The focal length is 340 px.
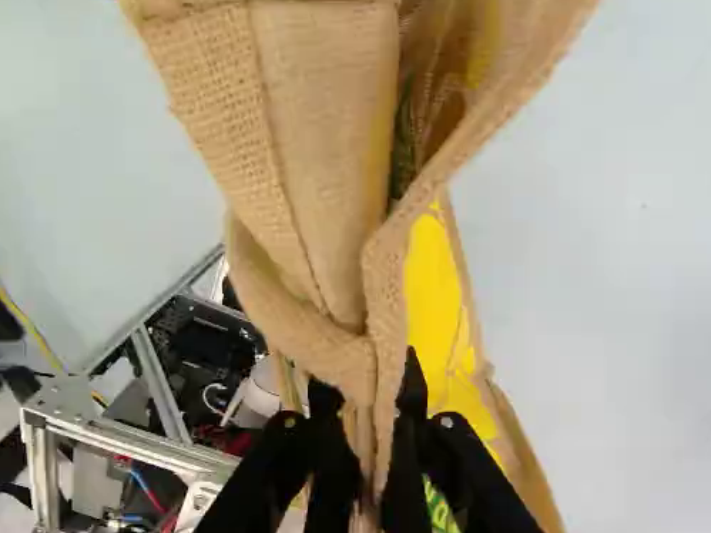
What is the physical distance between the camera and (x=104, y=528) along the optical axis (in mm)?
518

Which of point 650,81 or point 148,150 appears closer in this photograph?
point 650,81

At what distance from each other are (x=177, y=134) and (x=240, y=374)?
1.820 ft

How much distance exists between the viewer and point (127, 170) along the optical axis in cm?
80.9

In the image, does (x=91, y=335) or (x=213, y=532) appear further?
(x=91, y=335)

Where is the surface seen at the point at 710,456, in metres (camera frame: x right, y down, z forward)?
(1.193, 0.639, 1.048)

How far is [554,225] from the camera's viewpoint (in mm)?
777

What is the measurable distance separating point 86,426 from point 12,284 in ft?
3.150

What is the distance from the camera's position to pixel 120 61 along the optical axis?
71.3cm

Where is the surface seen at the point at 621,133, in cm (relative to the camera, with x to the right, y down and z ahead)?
(54.7, -27.4, 68.5)

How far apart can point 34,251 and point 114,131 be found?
17.26 inches

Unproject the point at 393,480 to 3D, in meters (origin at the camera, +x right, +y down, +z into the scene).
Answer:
(0.012, 0.066, 0.101)

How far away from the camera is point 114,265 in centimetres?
91.9

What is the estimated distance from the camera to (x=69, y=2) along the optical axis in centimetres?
67.5

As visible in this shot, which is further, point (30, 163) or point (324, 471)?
point (30, 163)

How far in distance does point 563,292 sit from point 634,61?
50.3 centimetres

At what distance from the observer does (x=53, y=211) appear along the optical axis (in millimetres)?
868

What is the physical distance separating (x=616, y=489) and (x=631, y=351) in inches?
25.36

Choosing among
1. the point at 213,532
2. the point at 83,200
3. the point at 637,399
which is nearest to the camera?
the point at 213,532

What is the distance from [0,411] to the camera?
1.210m

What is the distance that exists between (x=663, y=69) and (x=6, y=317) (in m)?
1.751

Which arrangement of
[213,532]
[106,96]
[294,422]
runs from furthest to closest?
[106,96] > [294,422] > [213,532]

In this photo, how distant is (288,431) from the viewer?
0.391 feet
